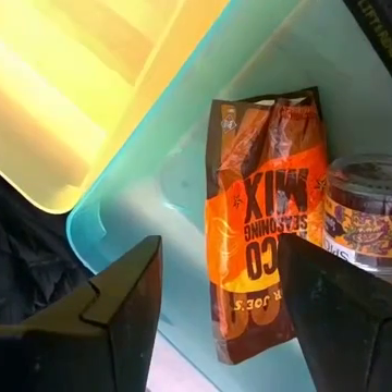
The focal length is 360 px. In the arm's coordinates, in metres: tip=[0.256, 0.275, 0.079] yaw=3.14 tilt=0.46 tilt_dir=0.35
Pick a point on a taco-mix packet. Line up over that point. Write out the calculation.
Taco-mix packet: pixel (267, 218)
Spot straight below the gripper: (261, 201)
Error right in the image ≈ 0.003 m
Error up in the image ≈ -0.008 m
Image right, in the arm's axes = (cos(yaw), sin(yaw)) = (cos(3.14), sin(3.14)) = (-1.000, 0.002)
Image up, in the arm's axes = (-sin(yaw), cos(yaw)) = (-0.002, -1.000)
Move = error right × image right + error up × image up = 0.003 × (-1.000, 0.002) + (-0.008) × (-0.002, -1.000) = (-0.003, 0.008) m
Target = tip + move = (0.256, 0.275) + (-0.003, 0.008) = (0.253, 0.283) m
Length of the move = √((-0.003)² + 0.008²) = 0.009 m
Lined up to begin with (within 0.02 m)? 0.009 < 0.02, so yes
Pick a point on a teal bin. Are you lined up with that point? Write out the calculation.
Teal bin: pixel (133, 222)
Spot straight below the gripper: (261, 201)
Error right in the image ≈ -0.089 m
Error up in the image ≈ -0.058 m
Image right, in the arm's axes = (cos(yaw), sin(yaw)) = (cos(3.14), sin(3.14)) = (-1.000, 0.002)
Image up, in the arm's axes = (-sin(yaw), cos(yaw)) = (-0.002, -1.000)
Move = error right × image right + error up × image up = -0.089 × (-1.000, 0.002) + (-0.058) × (-0.002, -1.000) = (0.089, 0.058) m
Target = tip + move = (0.256, 0.275) + (0.089, 0.058) = (0.345, 0.333) m
Length of the move = √(0.089² + 0.058²) = 0.106 m
Lined up (within 0.02 m)? 0.106 ≥ 0.02, so no
